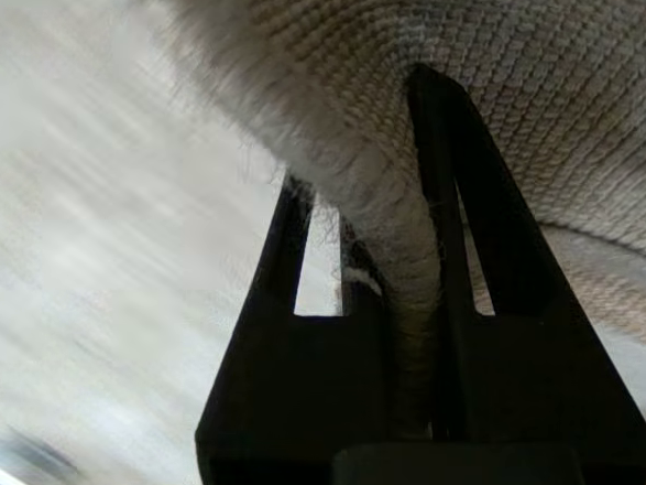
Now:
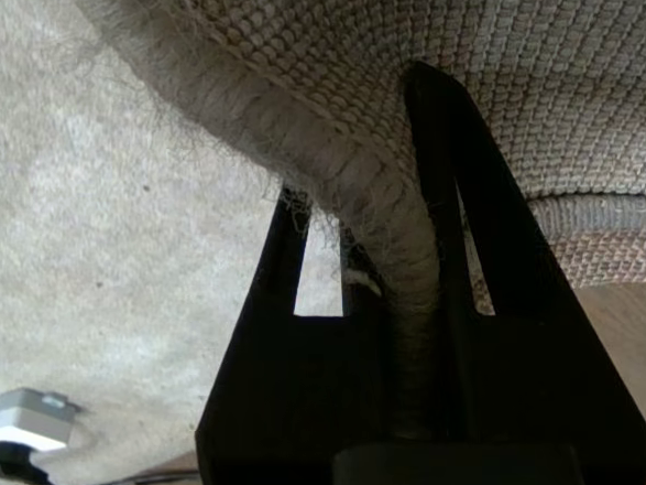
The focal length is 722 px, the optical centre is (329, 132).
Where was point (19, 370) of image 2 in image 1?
[18, 420]
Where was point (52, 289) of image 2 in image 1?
[51, 351]
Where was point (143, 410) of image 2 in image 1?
[129, 482]
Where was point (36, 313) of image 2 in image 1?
[37, 370]
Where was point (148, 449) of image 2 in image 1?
out of view
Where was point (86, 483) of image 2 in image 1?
out of view
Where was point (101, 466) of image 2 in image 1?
out of view
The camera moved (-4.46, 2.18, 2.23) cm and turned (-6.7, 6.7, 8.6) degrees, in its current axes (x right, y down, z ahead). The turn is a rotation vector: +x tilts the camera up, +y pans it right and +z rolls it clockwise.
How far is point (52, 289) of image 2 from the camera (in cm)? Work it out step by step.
Same point in image 1: (51, 351)
Lens distortion: small
With the camera's turn undone = (51, 351) rotated by (6.7, -6.7, -8.6) degrees = (-9, 316)
Shift in x = -9 - 52 = -61 px
Pixels from centre = -9 - 329 = -338 px
Depth = (focal length * move right - pixels from centre * move ahead) / shift = (722 * (-4.46) - (-338) * 2.23) / (-61) = (-3220.12 - (-753.74)) / (-61) = -2466.38 / (-61) = 40.4 cm
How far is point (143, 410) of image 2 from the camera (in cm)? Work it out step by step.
Same point in image 1: (129, 482)
Lens distortion: small
With the camera's turn undone = (129, 482) rotated by (6.7, -6.7, -8.6) degrees = (96, 424)
Shift in x = 96 - 143 = -47 px
Pixels from centre = 96 - 329 = -233 px
Depth = (focal length * move right - pixels from centre * move ahead) / shift = (722 * (-4.46) - (-233) * 2.23) / (-47) = (-3220.12 - (-519.59)) / (-47) = -2700.53 / (-47) = 57.5 cm
